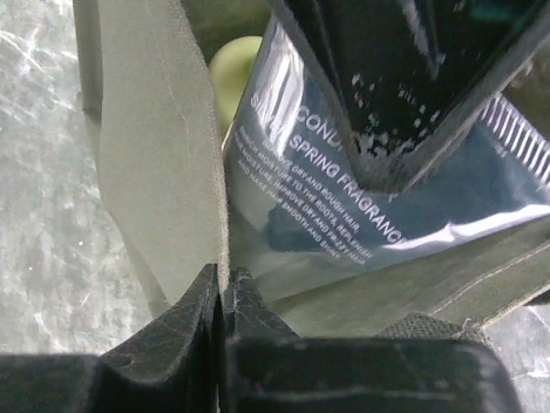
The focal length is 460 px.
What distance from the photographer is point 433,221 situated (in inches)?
5.25

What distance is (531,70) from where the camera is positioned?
0.25 meters

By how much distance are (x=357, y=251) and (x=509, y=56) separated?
0.08 metres

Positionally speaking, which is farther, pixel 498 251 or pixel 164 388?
pixel 498 251

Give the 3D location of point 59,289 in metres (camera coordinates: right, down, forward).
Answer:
(-0.182, 0.070, 0.375)

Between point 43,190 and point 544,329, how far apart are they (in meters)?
0.56

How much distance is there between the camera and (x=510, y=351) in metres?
0.53

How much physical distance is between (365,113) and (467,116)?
0.02 metres

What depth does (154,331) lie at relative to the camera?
87 millimetres

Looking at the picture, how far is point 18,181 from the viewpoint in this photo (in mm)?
375

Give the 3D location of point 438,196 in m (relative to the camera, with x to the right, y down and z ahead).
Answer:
(0.044, -0.003, 0.129)

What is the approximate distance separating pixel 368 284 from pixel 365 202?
0.09 m

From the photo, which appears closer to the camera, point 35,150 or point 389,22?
point 389,22

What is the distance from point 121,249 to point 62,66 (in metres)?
0.17

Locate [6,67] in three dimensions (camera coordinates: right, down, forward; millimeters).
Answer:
(-231, -120, 383)

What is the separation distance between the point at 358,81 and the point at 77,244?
0.34m

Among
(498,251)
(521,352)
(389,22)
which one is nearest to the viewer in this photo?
(389,22)

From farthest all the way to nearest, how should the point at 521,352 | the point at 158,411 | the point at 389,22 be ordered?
the point at 521,352, the point at 389,22, the point at 158,411

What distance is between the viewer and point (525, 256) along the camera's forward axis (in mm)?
182

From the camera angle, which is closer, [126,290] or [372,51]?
[372,51]

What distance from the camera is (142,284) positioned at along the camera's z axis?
0.40 metres

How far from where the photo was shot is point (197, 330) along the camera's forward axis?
88mm

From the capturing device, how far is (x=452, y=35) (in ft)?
0.28
